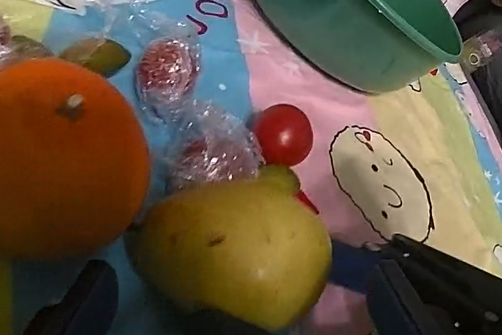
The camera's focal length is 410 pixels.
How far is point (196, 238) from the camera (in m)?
0.12
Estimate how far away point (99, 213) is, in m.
0.11
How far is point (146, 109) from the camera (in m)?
0.17
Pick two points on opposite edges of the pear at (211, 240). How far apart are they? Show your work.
True size ≈ 6.4 cm
Edge pixels: (142, 223), (329, 270)
Apparent size = √((329 − 142)² + (270 − 223)²) = 193 px
